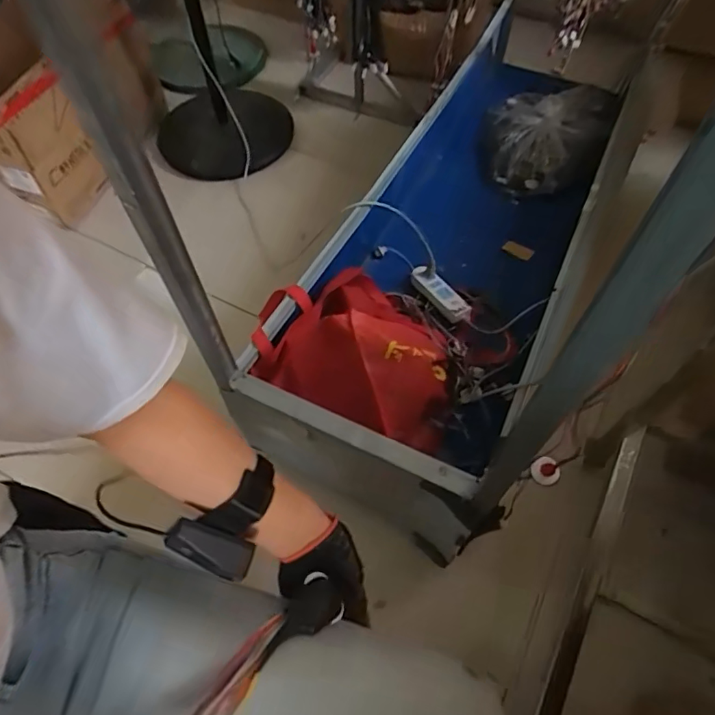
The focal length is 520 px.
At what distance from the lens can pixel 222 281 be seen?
1.528 m

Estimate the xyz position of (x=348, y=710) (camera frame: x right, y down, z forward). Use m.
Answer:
(-0.007, 0.287, 0.426)

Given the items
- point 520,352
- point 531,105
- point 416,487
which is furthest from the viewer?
point 531,105

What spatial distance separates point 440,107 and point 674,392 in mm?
873

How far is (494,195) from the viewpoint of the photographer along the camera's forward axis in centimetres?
150.0

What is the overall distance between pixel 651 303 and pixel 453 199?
50.24 inches

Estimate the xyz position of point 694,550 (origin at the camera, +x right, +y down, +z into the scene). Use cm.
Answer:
(65.0, 37.2, 101.2)

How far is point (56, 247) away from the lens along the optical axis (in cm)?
24.1

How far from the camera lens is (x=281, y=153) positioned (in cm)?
173.8

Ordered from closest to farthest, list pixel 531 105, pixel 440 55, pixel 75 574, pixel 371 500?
pixel 75 574
pixel 371 500
pixel 440 55
pixel 531 105

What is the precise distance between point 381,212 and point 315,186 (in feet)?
1.956

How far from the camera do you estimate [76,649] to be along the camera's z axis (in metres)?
0.387

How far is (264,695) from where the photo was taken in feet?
1.377

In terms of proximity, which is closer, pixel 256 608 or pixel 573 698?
pixel 256 608

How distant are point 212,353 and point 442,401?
47.2 centimetres

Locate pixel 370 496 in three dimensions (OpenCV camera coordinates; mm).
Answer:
(23, 243, 919)

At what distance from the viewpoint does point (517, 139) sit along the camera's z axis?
1.481m

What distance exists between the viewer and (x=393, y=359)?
0.944 metres

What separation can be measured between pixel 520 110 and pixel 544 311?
91.8cm

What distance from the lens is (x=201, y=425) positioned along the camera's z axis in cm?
41.0

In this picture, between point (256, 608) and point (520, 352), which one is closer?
point (256, 608)

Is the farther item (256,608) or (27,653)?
(256,608)

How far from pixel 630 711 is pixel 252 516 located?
73.8 cm
